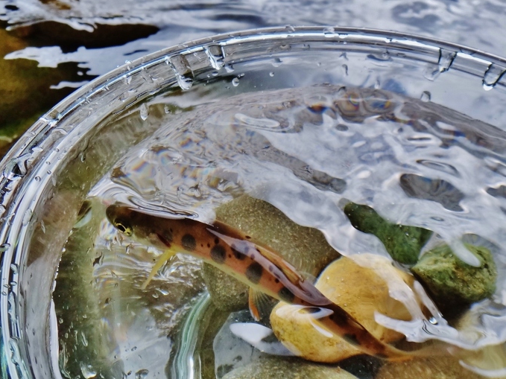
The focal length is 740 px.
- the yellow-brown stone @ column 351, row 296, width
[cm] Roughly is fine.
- Just about 3 centimeters.
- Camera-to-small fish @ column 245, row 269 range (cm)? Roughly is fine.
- The depth is 21 centimeters.
